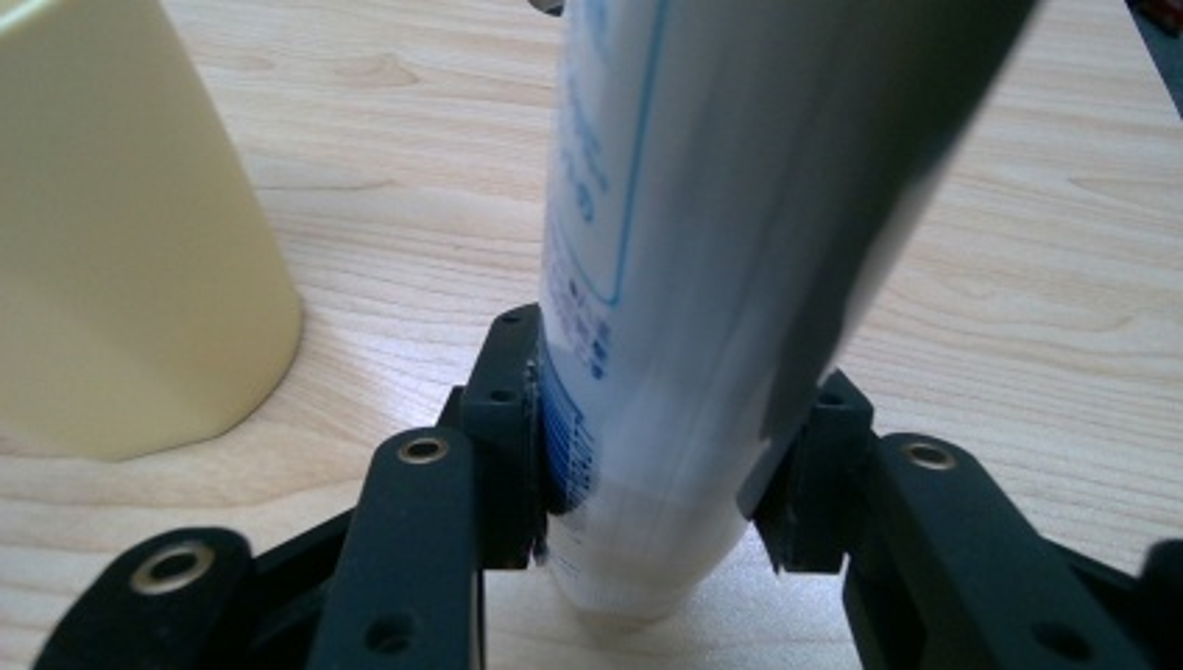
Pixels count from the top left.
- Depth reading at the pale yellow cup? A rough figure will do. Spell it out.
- twelve centimetres
